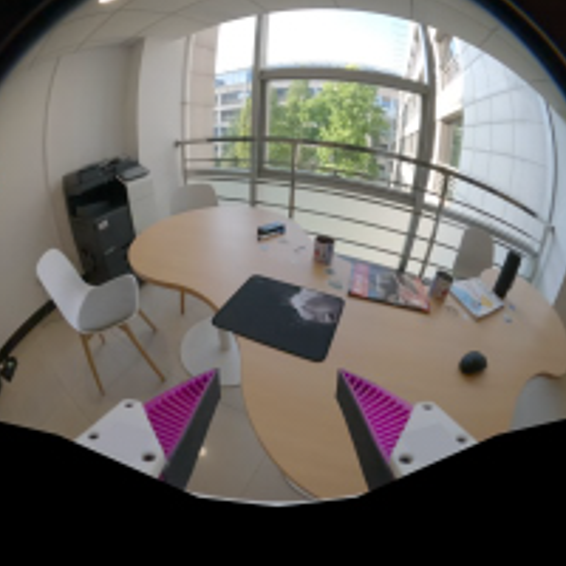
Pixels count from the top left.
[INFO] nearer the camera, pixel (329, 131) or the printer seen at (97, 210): the printer seen at (97, 210)
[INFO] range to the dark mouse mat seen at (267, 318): 62.9 cm
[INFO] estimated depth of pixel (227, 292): 71.1 cm
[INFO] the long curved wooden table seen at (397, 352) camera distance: 54.6 cm
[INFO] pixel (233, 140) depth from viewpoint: 207.4 cm
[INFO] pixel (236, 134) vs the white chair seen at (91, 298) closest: the white chair seen at (91, 298)
